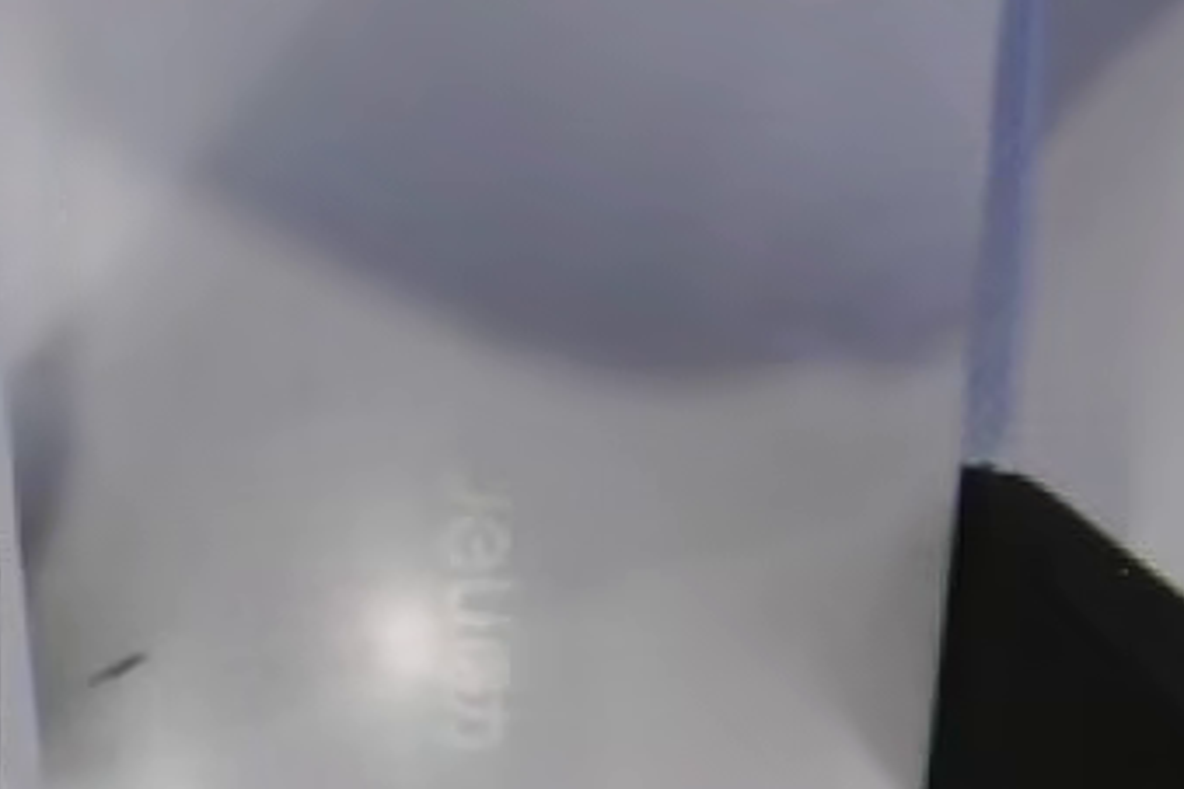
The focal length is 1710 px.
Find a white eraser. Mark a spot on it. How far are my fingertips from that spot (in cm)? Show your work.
Where the fingertips would meet: at (449, 584), depth ≈ 12.1 cm
White eraser: at (480, 218), depth ≈ 10.4 cm
Forward = object depth - fingertip depth = 10.4 - 12.1 = -1.7 cm
Right of the fingertips ≈ 0.2 cm
Down from the fingertips ≈ -2.6 cm
Distance = sqrt(forward^2 + right^2 + down^2) = sqrt((-1.7)^2 + 0.2^2 + (-2.6)^2) = 3.1 cm
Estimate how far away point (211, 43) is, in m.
0.10
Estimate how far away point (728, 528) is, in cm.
11.0
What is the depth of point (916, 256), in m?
0.10
